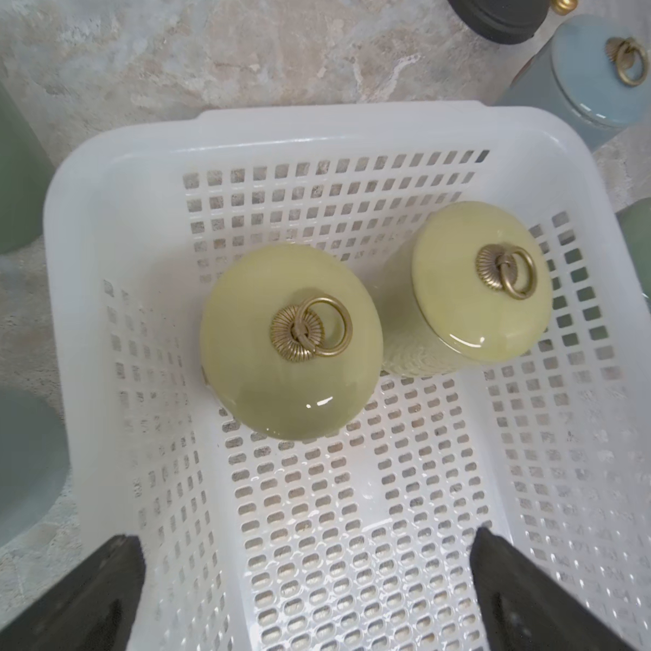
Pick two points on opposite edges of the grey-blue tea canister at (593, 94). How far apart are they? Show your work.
Physical size ~ 7.4 cm
Edges: (542, 49), (628, 125)
Size in the image = sqrt((628 - 542)**2 + (125 - 49)**2) = 115 px
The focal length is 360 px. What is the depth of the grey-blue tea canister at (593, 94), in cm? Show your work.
Distance = focal length * physical size / size in the image = 360 * 7.4 / 115 = 23.2 cm
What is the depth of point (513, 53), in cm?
33.7
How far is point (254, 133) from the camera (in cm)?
15.4
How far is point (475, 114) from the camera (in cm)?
18.4
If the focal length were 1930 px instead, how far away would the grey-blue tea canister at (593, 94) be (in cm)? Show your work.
Distance = focal length * physical size / size in the image = 1930 * 7.4 / 115 = 124.2 cm
